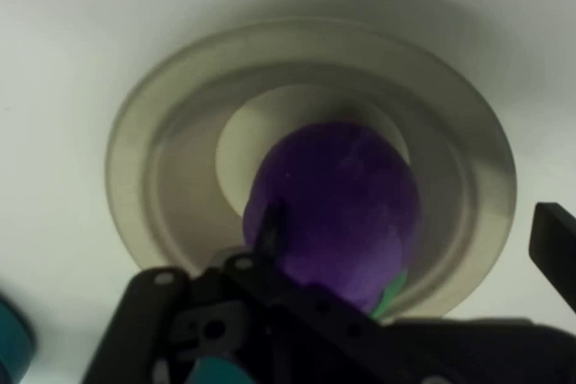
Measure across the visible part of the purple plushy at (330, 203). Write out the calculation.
Actual size ~ 6.2 cm
Opposite edges: (258, 171), (413, 241)
Size in the image = sqrt((413 - 258)**2 + (241 - 171)**2) = 170 px
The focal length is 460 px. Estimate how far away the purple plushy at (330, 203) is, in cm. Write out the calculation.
Distance from the camera = focal length * actual size / size in the image = 460 * 6.2 / 170 = 16.8 cm
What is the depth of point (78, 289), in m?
0.263
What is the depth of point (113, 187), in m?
0.186
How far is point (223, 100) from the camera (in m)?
0.179
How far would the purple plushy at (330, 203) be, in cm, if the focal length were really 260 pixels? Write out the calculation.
Distance from the camera = focal length * actual size / size in the image = 260 * 6.2 / 170 = 9.5 cm
